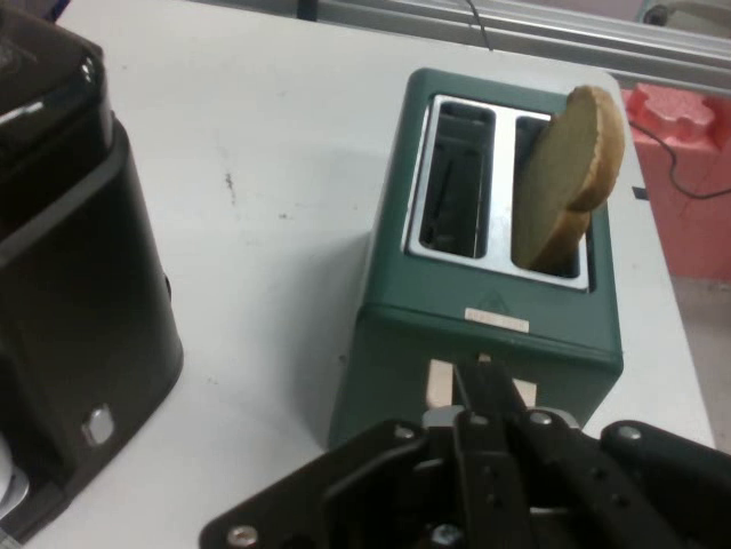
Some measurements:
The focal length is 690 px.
<question>Find the coffee machine. Give the pixel, then the depth in millimetres.</question>
<answer>70,286, 311 mm</answer>
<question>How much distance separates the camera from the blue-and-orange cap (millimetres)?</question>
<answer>Not in the image.</answer>
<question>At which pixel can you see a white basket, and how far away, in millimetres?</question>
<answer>Not in frame.</answer>
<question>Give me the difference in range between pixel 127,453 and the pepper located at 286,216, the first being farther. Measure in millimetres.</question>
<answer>No pepper visible.</answer>
